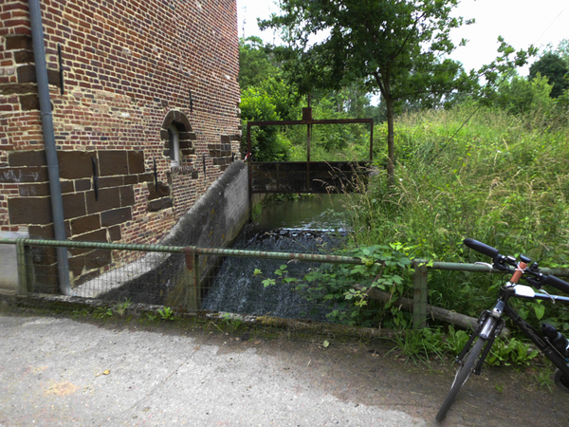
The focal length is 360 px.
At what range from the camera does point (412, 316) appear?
3197 mm

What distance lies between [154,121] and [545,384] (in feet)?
23.0

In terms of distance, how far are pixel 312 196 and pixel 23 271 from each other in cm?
1534

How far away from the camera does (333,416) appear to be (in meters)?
2.38

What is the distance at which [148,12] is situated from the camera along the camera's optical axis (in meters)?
6.77

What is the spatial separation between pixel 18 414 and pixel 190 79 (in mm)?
7592

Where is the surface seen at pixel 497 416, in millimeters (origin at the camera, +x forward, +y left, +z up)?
(2361, -1415, -1345)

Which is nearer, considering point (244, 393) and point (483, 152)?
point (244, 393)

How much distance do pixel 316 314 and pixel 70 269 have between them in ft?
11.6

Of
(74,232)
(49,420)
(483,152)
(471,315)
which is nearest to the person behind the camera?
(49,420)

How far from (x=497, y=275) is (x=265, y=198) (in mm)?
14639

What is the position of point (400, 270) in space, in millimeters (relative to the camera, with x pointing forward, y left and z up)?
(3383, -1106, -546)

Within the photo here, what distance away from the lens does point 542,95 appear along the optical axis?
62.7 ft

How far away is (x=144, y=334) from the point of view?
3.46 metres

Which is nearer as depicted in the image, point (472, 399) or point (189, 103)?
point (472, 399)

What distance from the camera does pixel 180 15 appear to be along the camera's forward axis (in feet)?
26.1

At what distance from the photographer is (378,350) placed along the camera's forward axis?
313cm

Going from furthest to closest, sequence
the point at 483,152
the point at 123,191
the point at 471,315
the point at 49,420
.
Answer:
the point at 483,152, the point at 123,191, the point at 471,315, the point at 49,420

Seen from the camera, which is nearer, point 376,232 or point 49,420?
point 49,420

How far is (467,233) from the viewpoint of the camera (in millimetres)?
3803

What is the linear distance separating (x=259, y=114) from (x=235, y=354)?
14.7 metres

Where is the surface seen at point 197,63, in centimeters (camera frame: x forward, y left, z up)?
(884, 216, 374)

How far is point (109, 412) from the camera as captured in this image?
2436 mm
